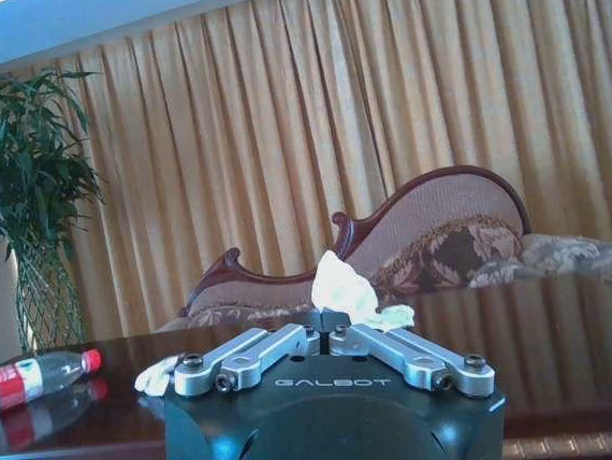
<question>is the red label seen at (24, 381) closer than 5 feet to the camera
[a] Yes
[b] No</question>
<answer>a</answer>
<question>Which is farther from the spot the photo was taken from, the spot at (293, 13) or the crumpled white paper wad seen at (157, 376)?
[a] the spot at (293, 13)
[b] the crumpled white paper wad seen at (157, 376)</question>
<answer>a</answer>
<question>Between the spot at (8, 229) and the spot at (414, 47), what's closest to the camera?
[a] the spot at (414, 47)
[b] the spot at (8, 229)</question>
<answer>b</answer>
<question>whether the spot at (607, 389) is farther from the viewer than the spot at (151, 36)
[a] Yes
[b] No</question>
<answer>b</answer>
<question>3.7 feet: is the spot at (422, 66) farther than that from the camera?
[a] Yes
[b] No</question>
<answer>a</answer>
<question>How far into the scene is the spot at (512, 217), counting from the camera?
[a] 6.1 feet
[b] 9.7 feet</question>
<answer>a</answer>
